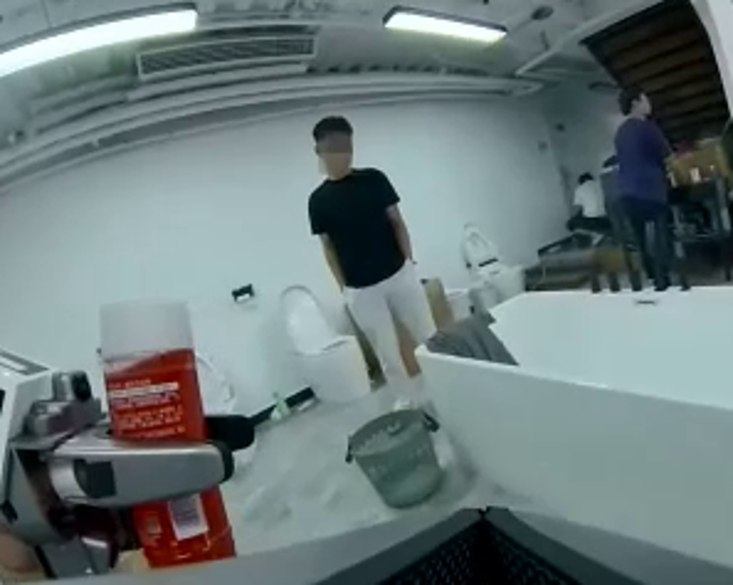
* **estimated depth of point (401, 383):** 2.14 m
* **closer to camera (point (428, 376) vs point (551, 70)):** Point (428, 376)
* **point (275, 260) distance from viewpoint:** 3.31 m
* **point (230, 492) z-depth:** 2.14 m
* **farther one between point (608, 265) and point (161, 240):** Point (608, 265)
